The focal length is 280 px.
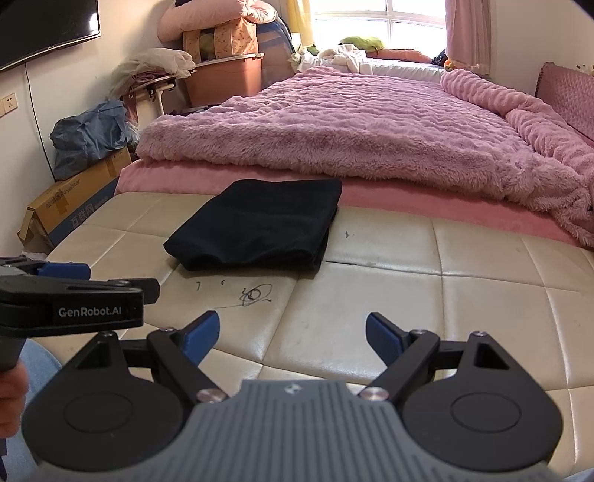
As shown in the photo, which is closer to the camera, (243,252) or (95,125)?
(243,252)

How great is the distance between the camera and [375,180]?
0.538m

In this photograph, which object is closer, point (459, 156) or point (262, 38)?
point (459, 156)

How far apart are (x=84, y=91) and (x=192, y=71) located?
0.756 metres

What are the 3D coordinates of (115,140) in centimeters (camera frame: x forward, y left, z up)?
(113.7, 94.2, 57.1)

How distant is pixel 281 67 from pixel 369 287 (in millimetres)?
2155

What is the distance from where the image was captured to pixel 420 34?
179.3 centimetres

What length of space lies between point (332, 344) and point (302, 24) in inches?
95.21

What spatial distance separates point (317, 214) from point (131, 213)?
17.69 inches

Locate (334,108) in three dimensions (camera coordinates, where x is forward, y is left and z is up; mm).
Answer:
(852, -133, 482)

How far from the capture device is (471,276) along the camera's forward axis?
34.5 cm

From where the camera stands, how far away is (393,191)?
0.518 metres

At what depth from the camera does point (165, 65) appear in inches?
46.61

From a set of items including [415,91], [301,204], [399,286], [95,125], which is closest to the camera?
[399,286]

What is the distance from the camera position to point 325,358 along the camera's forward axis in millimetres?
280

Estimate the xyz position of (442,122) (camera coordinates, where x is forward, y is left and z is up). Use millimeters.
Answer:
(748, -484, 422)

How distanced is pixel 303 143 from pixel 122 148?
3.980ft

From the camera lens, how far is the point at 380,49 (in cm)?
187.8

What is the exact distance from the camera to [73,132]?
34.88 inches

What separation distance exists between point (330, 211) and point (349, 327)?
19.2 centimetres

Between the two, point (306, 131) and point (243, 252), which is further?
point (306, 131)

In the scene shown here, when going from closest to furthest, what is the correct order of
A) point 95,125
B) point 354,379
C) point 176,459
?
point 176,459 → point 354,379 → point 95,125

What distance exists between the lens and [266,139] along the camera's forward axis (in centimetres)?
56.2
